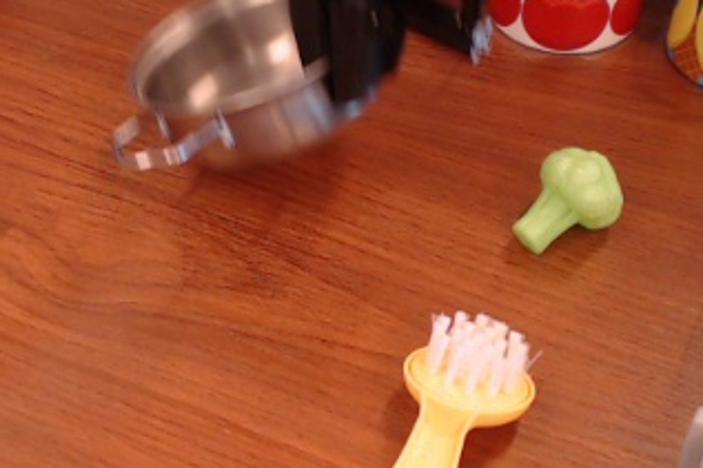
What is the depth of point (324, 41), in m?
0.460
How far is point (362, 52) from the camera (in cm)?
44.1
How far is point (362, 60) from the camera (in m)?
0.444
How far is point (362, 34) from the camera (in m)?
0.436
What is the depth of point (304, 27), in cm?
45.3
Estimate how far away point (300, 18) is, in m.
0.452
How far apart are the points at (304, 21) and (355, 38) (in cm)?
2.2
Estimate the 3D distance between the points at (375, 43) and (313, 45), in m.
0.029
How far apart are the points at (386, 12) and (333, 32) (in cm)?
3.5
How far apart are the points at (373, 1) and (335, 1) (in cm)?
2.9
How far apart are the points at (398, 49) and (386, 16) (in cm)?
3.4
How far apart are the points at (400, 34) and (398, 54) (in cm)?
2.2
